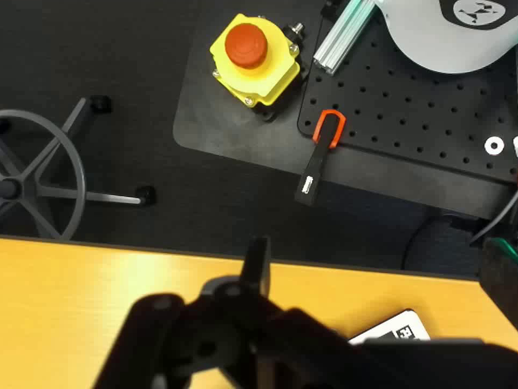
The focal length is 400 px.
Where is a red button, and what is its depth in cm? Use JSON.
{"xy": [246, 46], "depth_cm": 35.2}
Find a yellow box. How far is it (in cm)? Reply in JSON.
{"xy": [271, 65], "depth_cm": 37.9}
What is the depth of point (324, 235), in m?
1.438
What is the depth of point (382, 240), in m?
1.416
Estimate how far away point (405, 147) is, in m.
0.434
